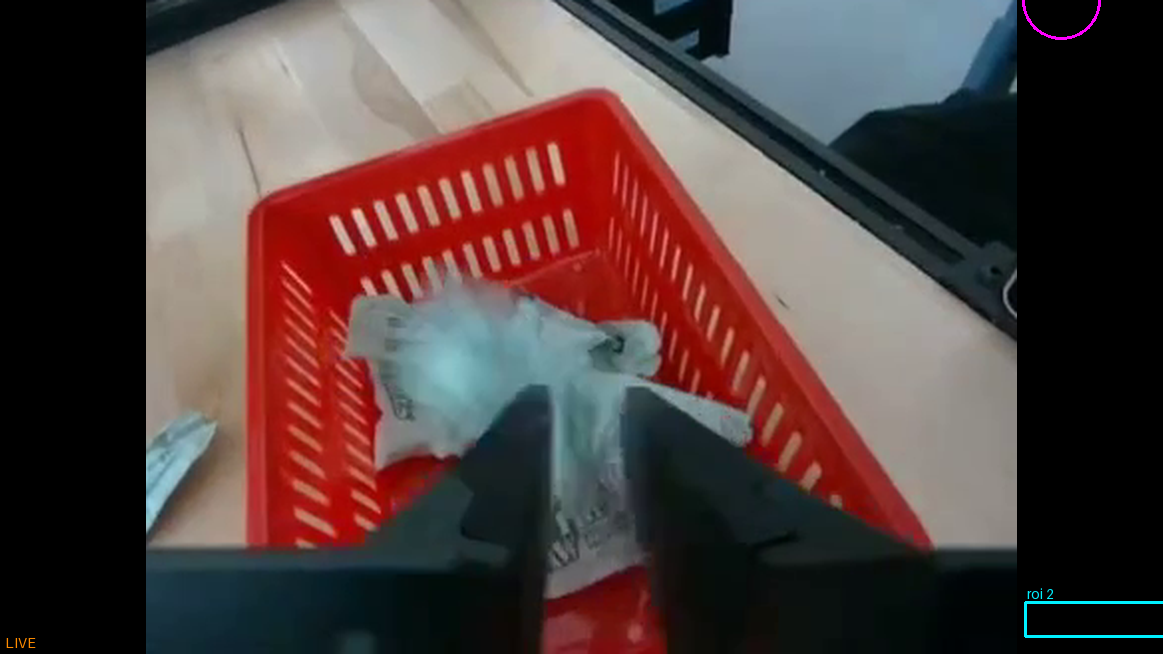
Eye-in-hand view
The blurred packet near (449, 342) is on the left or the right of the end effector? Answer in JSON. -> {"value": "left"}
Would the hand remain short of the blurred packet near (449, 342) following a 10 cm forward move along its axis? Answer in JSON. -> {"value": false}
